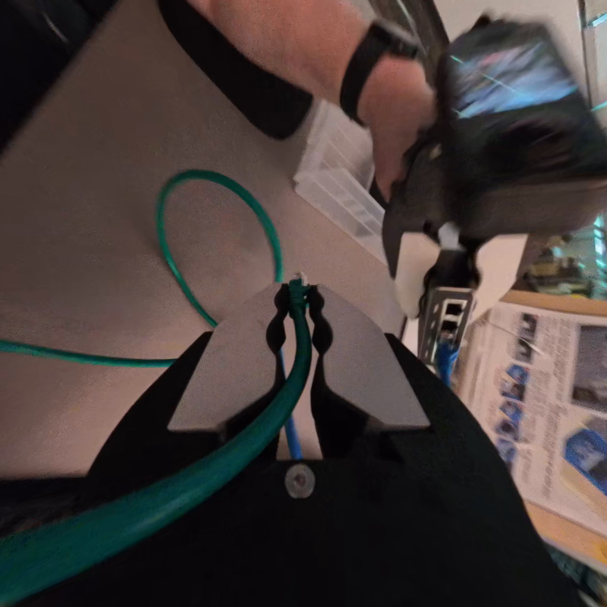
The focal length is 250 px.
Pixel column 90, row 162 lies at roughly 22.3 centimeters from the camera.
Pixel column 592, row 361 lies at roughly 36.6 centimeters from the camera.
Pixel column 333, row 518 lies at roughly 4.5 centimeters from the camera.
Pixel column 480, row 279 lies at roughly 18.4 centimeters from the camera.
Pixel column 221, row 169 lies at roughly 29.4 centimeters from the camera.
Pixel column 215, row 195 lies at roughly 29.1 centimeters from the camera.
